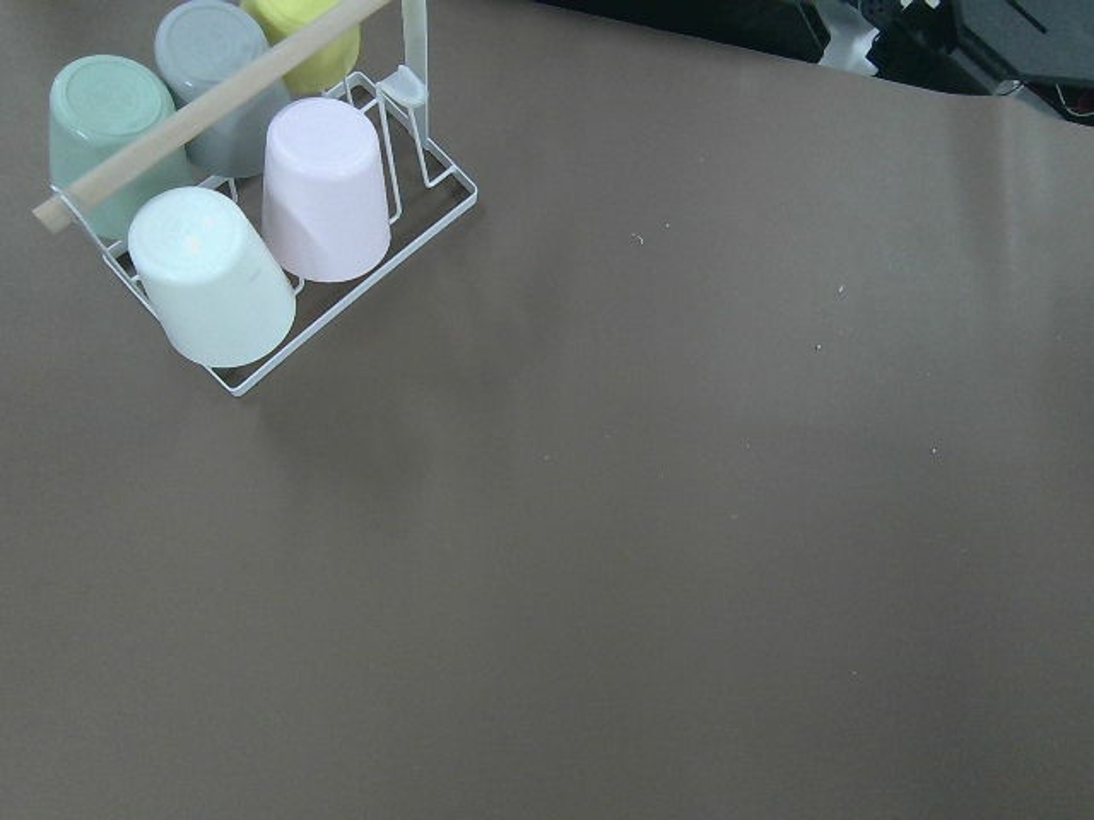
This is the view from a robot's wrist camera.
How broad is the cup at (217, 291)?
approximately 6.7 cm
Along its longest axis, how long is the cup at (217, 291)?
approximately 10.2 cm
Could you estimate how far the cup at (217, 291) is from the camera?
approximately 40.3 cm
